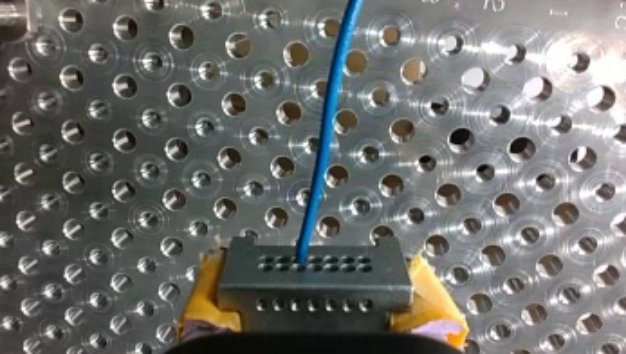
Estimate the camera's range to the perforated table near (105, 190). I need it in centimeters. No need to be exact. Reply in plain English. Seen from the camera, the perforated table near (105, 190) lies at a depth of 21 centimeters.
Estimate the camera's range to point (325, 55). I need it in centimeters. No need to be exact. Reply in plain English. Seen from the camera, point (325, 55) lies at a depth of 18 centimeters.
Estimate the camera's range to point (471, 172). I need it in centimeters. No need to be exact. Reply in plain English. Seen from the camera, point (471, 172) lies at a depth of 19 centimeters.
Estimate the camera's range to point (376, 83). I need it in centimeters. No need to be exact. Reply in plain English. Seen from the camera, point (376, 83) lies at a depth of 19 centimeters.
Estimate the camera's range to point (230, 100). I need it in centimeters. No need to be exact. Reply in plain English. Seen from the camera, point (230, 100) lies at a depth of 20 centimeters.
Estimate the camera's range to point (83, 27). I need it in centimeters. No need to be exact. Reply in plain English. Seen from the camera, point (83, 27) lies at a depth of 19 centimeters.
